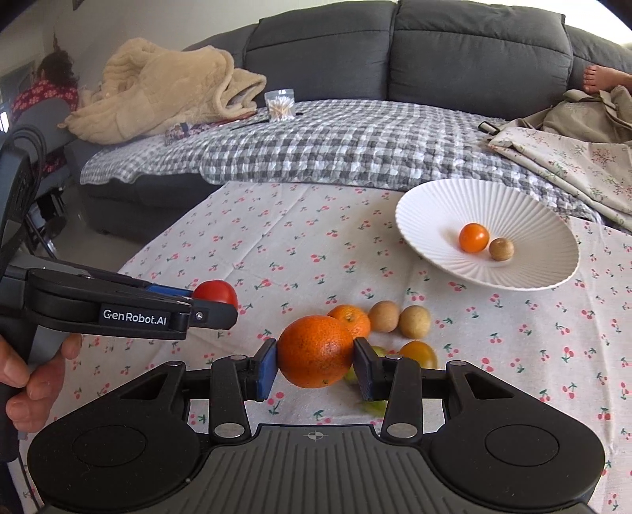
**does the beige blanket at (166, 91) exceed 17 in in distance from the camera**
yes

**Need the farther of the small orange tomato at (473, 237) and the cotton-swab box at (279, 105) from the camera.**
cotton-swab box

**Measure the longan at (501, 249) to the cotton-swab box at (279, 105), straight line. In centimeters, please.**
60.4

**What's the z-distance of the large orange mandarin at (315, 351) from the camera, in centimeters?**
12.4

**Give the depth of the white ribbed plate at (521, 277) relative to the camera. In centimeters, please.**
23.4

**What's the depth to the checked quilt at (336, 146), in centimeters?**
46.8

